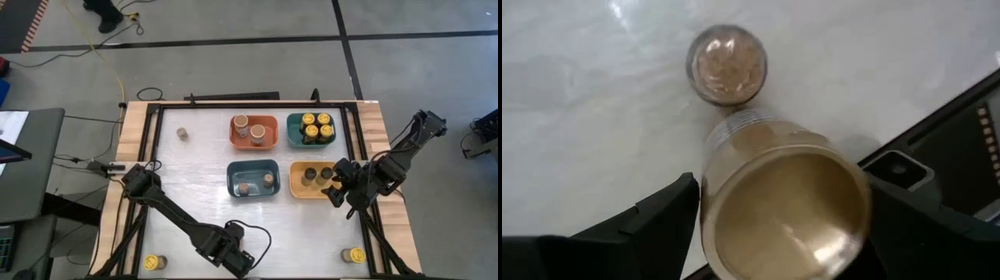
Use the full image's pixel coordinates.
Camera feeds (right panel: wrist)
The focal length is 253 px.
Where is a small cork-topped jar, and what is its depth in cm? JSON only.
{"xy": [727, 64], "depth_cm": 10.8}
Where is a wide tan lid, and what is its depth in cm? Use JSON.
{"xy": [786, 206], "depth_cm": 9.2}
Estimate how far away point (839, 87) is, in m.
0.180
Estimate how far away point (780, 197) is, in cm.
9.1
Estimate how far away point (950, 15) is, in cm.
18.1
